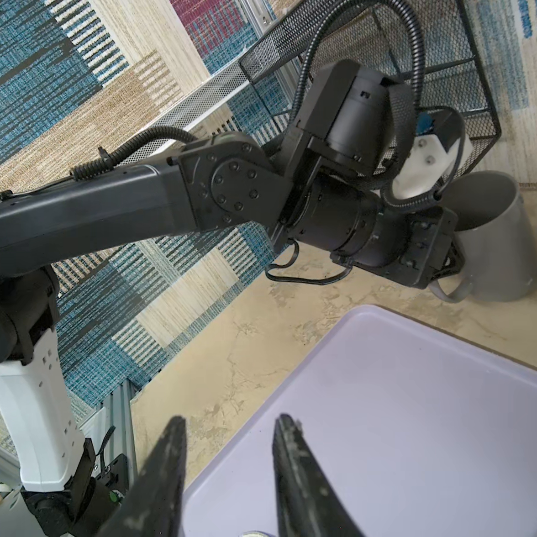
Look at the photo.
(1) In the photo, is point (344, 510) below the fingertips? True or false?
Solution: True.
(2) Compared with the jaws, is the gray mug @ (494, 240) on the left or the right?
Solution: right
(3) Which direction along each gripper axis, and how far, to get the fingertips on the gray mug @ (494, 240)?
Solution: Right by 10.4in; down by 1.3in; forward by 8.4in.
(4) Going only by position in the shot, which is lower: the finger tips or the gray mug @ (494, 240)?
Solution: The finger tips.
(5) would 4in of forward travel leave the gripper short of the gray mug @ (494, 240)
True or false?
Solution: True.
